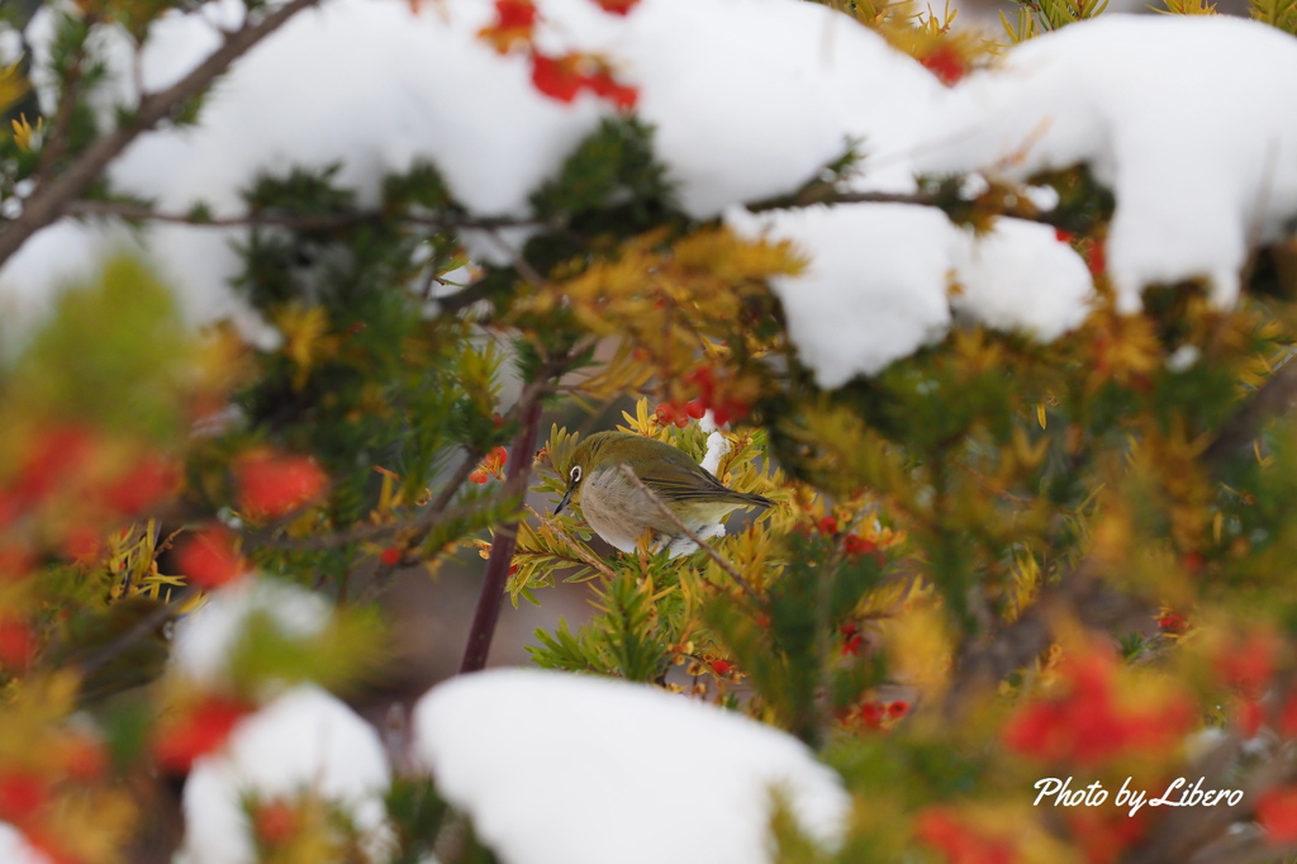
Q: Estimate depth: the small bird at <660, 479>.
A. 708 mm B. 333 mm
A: A
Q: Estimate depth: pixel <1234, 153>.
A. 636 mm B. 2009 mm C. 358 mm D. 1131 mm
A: C
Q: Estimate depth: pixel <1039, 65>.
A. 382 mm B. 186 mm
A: A
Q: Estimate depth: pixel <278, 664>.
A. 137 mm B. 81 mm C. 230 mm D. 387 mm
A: C
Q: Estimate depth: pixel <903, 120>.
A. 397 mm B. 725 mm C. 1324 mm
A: A
